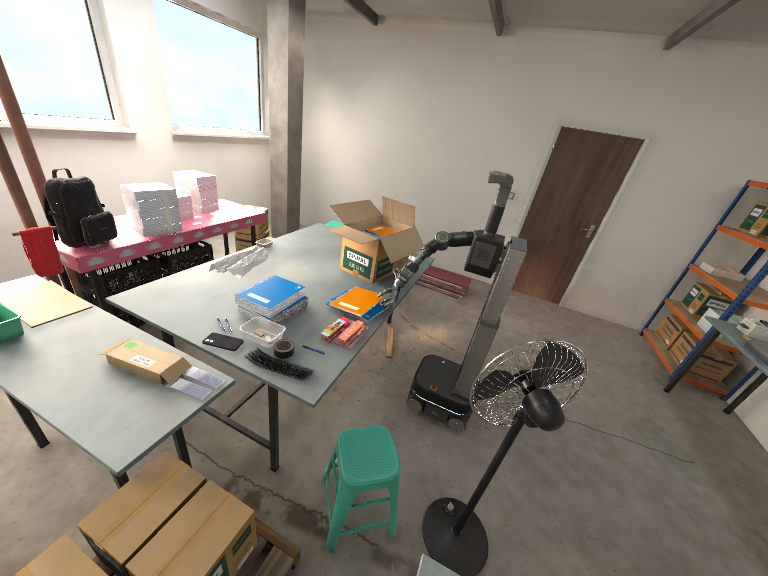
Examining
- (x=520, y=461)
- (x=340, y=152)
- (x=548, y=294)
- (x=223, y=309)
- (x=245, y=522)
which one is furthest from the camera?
(x=340, y=152)

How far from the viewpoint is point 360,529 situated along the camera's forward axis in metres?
1.320

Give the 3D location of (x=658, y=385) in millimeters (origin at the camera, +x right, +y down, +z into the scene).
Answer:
(2565, 911, 2790)

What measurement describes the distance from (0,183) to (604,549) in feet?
14.883

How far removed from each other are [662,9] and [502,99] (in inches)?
52.32

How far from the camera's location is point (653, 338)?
3363mm

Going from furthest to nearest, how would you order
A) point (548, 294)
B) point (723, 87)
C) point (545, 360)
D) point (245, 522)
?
point (548, 294)
point (723, 87)
point (245, 522)
point (545, 360)

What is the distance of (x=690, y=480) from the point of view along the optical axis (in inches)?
77.13

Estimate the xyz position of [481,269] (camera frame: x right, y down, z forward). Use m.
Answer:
(0.526, -0.100, 1.612)

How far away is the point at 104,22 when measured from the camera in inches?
96.75

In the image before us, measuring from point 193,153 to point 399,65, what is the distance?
8.662 ft

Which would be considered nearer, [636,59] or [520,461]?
[520,461]

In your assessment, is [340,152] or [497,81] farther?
[340,152]

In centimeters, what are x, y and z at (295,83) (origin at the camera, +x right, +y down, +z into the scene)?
(-101.6, -234.8, 342.8)

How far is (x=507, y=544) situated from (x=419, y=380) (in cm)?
91.8

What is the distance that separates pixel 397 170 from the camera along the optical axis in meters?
4.101

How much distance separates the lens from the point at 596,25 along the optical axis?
2.739 metres

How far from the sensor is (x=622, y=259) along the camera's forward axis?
3.475 meters

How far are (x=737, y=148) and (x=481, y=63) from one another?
2.563 m

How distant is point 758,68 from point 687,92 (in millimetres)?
450

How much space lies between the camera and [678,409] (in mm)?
2544

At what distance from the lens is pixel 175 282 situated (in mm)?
1650

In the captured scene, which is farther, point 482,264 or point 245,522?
point 482,264
